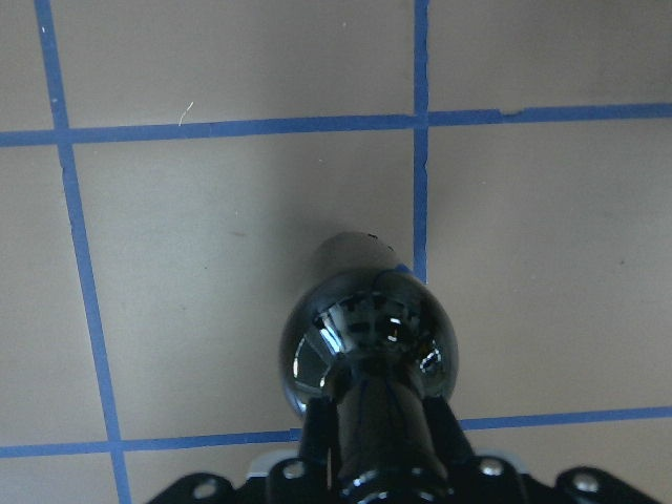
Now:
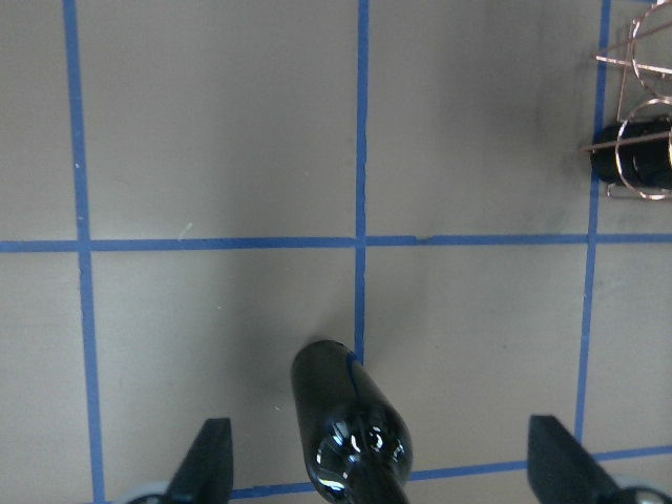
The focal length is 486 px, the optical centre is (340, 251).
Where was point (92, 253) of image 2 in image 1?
[74, 146]
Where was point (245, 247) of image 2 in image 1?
[265, 131]
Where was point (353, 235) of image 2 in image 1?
[411, 112]
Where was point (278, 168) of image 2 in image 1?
[304, 17]
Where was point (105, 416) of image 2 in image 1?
[111, 346]
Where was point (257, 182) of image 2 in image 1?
[276, 39]
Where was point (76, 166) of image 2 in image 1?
[42, 30]
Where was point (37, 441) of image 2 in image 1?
[38, 374]
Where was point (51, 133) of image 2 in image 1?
out of view
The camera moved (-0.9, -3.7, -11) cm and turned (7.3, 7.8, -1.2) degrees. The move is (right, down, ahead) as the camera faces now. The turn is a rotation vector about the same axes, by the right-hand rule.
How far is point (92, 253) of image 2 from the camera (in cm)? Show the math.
Same point in image 1: (74, 146)
Lens distortion: small
Corrected for the turn = (74, 146) rotated by (-7.3, -7.8, 1.2) degrees = (-11, 196)
Parallax in x = -11 − 92 = -103 px
Pixels from centre = -11 − 340 = -351 px
Depth = (focal length × move right − pixels from centre × move ahead) / parallax = (486 × (-0.9) − (-351) × (-11)) / (-103) = (-437.4 − 3861) / (-103) = -4298.4 / (-103) = 41.7 cm
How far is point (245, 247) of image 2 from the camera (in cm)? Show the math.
Same point in image 1: (265, 131)
Lens distortion: small
Corrected for the turn = (265, 131) rotated by (-7.3, -7.8, 1.2) degrees = (200, 190)
Parallax in y = 190 − 247 = -57 px
Pixels from centre = 190 − 251 = -61 px
Depth = (focal length × move down − pixels from centre × move ahead) / parallax = (486 × (-3.7) − (-61) × (-11)) / (-57) = (-1798.2 − 671) / (-57) = -2469.2 / (-57) = 43.3 cm
